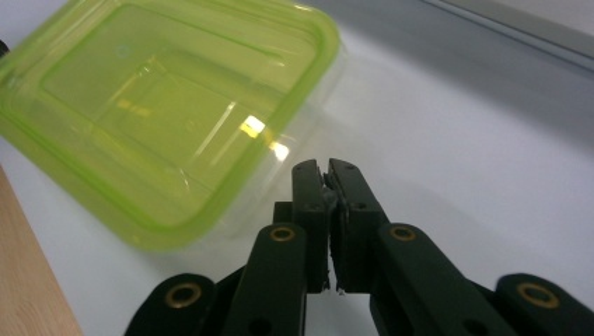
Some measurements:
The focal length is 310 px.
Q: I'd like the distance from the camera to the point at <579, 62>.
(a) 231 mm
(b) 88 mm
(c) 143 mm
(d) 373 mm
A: (c)
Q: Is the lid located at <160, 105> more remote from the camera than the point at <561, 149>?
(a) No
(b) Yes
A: (b)
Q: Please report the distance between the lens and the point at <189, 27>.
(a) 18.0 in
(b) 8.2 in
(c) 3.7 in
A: (b)
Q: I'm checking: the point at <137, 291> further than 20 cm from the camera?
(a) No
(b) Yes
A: (a)
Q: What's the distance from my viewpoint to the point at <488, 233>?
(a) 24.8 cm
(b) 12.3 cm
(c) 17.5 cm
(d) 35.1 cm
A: (b)
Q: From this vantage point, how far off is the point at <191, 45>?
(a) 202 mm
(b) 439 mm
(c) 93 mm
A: (a)
